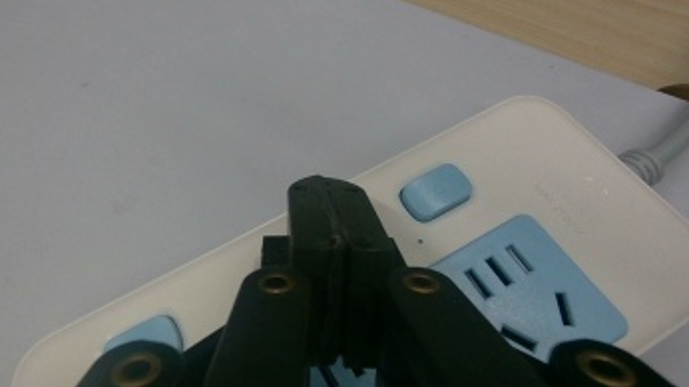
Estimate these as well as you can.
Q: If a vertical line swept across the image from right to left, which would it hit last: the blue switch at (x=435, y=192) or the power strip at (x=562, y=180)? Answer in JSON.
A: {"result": "the blue switch"}
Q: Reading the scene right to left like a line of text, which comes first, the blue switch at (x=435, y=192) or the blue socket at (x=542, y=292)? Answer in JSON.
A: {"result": "the blue socket"}
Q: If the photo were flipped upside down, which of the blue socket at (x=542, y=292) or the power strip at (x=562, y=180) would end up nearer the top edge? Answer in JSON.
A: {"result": "the blue socket"}
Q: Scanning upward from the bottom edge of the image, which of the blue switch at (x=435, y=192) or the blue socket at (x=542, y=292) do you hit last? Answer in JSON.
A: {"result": "the blue switch"}
